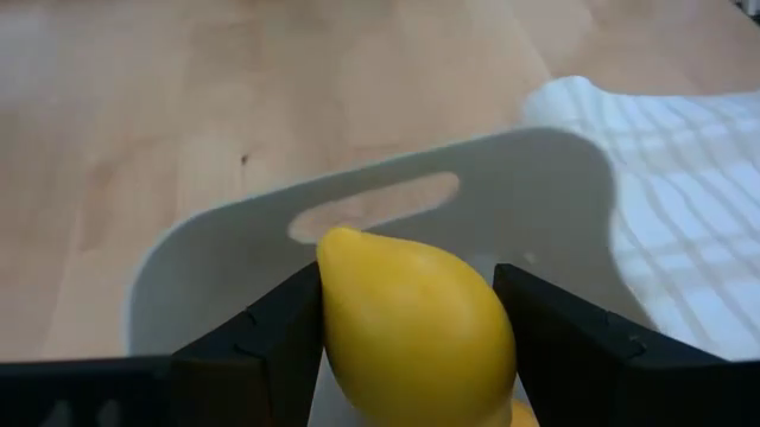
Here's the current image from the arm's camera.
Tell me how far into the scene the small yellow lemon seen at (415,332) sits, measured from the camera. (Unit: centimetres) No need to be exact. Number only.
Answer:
8
